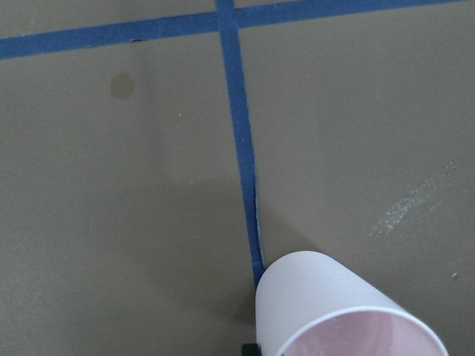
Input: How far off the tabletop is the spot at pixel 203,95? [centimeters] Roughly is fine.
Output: approximately 0 cm
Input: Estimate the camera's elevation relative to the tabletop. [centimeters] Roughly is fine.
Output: approximately 19 cm
